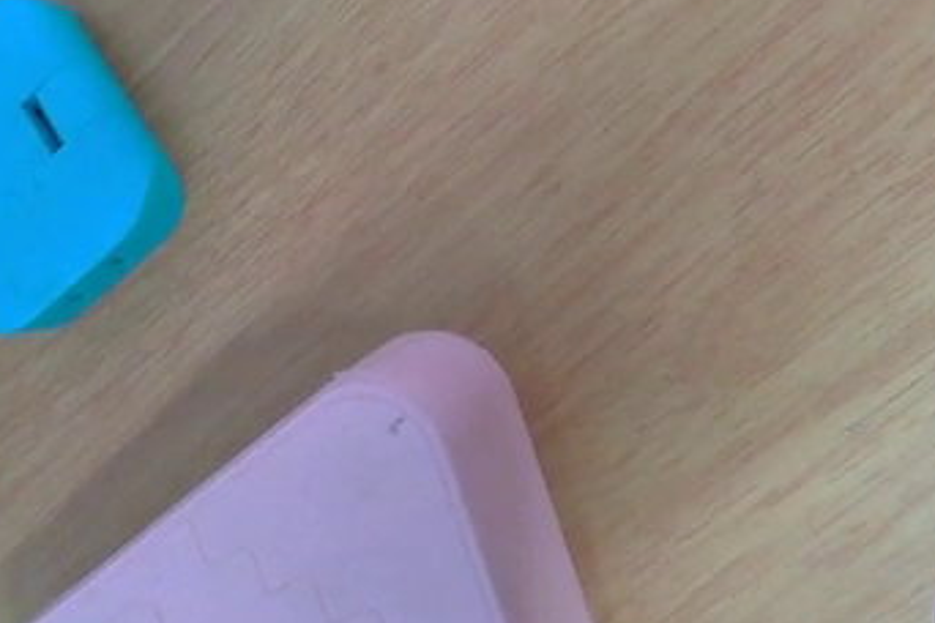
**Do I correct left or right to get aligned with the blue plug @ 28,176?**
Left

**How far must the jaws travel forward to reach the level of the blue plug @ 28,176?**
Approximately 13.3 centimeters

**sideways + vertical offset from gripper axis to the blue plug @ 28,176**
Left 9.1 centimeters and down 2.5 centimeters

